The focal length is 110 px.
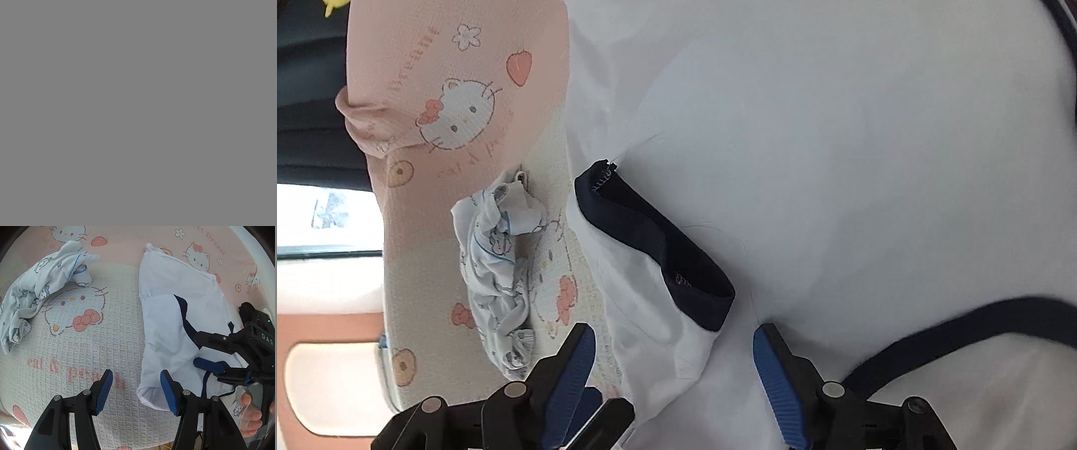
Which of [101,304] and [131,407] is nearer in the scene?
[131,407]

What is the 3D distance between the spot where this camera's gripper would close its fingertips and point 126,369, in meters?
0.020

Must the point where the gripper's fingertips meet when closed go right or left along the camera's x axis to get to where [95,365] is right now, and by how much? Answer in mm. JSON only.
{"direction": "left", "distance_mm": 56}

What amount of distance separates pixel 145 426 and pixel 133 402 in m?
0.045

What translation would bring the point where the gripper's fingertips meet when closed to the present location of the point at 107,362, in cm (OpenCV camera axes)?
(-4.0, -0.6, 1.3)

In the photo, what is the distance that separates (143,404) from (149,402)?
0.019 meters

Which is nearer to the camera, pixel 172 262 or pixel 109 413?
pixel 109 413

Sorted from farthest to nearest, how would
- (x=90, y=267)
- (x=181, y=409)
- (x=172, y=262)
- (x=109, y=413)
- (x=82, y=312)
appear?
(x=172, y=262) → (x=90, y=267) → (x=82, y=312) → (x=109, y=413) → (x=181, y=409)

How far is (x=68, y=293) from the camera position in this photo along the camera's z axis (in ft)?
0.537

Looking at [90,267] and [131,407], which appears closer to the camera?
[131,407]

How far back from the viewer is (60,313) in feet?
0.481

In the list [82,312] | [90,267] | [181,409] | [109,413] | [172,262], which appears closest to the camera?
[181,409]

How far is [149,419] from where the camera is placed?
0.407 feet

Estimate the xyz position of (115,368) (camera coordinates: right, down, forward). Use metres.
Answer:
(-0.028, 0.037, 0.143)

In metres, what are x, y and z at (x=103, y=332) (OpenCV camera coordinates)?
(-0.049, -0.013, 0.155)

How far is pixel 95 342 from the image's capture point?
0.485 feet

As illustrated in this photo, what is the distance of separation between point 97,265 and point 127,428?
352 millimetres

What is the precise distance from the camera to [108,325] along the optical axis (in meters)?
0.161

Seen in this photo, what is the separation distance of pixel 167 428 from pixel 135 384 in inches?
3.81

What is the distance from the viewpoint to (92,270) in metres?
0.201

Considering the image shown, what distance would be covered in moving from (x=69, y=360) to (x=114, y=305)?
0.388 ft

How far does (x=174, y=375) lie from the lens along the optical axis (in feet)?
0.485

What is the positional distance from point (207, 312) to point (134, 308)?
0.200 metres

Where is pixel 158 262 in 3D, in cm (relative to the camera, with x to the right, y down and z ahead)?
(7.2, -24.6, 25.5)

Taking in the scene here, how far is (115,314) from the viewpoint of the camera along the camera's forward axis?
0.560ft

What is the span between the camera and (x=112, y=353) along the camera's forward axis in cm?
14.9

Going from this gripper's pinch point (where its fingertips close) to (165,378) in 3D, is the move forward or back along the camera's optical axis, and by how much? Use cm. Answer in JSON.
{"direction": "back", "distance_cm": 2.8}
